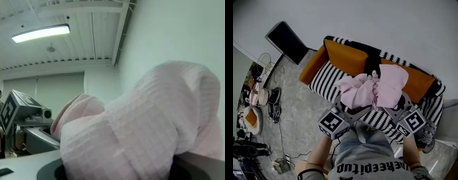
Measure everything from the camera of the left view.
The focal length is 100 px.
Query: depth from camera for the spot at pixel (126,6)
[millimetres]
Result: Roughly 1334 millimetres
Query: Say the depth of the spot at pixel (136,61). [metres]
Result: Roughly 1.530 metres
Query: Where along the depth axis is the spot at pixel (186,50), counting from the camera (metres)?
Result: Roughly 0.533 metres
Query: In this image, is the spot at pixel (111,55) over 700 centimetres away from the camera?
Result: No
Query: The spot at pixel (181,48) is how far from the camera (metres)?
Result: Roughly 0.582 metres
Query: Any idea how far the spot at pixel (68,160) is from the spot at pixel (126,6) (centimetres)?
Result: Roughly 190.0 centimetres
